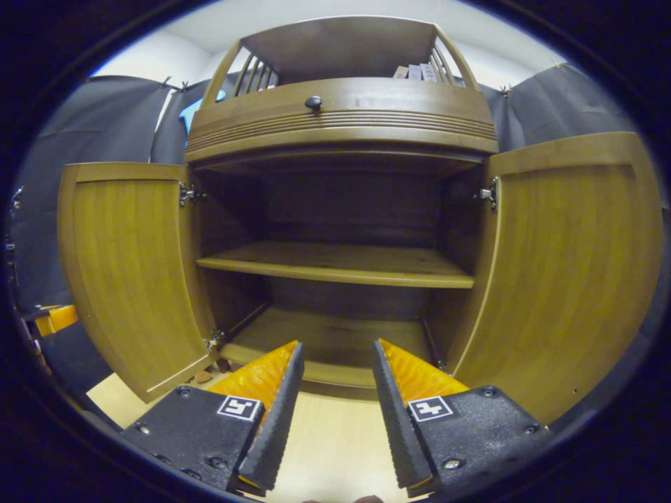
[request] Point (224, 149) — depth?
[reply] Around 12.3 in.
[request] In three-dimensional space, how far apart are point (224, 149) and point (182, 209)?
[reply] Looks like 6.0 in.
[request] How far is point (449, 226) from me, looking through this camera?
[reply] Around 19.1 in.
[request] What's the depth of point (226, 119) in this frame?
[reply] The depth is 12.0 in.
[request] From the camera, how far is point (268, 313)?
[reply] I'd say 28.2 in.
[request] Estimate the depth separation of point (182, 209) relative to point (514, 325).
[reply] Point (182, 209) is 5.7 in farther back.
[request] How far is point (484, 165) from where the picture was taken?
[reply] Point (484, 165) sits about 10.8 in away.
